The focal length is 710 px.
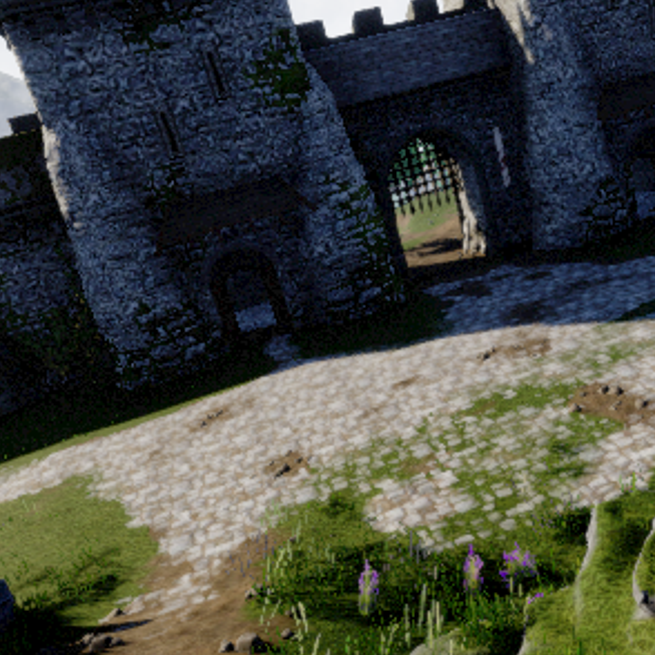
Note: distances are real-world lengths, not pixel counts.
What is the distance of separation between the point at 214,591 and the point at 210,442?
25.5ft

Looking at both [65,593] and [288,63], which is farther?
[288,63]

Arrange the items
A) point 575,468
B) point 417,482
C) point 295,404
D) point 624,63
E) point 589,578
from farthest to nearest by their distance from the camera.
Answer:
1. point 624,63
2. point 295,404
3. point 417,482
4. point 575,468
5. point 589,578

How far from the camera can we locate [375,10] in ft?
116

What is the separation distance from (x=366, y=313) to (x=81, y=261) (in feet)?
36.3

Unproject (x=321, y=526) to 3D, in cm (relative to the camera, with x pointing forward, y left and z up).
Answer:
(1456, 2, -402)

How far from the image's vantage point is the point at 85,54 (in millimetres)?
27257

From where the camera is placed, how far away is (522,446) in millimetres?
14995

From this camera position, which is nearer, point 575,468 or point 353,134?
point 575,468

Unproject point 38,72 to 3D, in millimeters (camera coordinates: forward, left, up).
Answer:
(27142, 9954, 9069)

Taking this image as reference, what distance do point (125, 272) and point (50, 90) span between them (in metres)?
6.91

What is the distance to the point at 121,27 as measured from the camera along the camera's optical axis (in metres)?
27.2

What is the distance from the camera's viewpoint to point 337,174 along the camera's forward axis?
2929 cm

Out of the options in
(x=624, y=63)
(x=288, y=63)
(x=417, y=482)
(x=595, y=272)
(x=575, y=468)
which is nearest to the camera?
(x=575, y=468)

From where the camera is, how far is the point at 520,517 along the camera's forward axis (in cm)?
1270

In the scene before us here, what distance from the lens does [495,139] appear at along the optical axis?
3289 centimetres

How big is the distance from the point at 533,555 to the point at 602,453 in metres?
3.52

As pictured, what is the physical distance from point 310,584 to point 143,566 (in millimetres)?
4577

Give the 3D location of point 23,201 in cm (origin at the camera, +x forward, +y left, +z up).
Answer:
(3039, 1173, 501)

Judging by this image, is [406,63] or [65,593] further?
[406,63]

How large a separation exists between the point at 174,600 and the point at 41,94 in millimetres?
20575

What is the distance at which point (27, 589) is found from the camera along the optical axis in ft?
52.4

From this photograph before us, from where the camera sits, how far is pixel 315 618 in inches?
424
